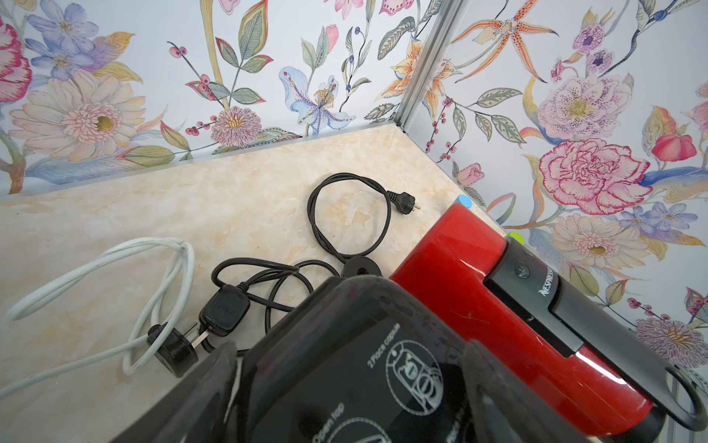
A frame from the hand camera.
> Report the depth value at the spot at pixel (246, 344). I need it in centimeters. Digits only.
28.9
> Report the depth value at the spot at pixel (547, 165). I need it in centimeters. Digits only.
51.4
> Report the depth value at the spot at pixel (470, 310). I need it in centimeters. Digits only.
20.3
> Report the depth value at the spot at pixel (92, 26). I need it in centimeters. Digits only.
27.1
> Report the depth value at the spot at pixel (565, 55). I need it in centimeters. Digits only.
44.6
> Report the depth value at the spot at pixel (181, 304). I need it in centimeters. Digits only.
23.9
